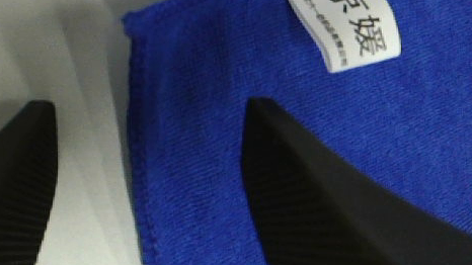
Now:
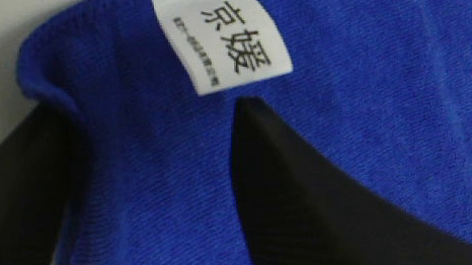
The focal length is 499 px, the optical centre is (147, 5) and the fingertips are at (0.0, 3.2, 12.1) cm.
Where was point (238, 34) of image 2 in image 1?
[363, 20]
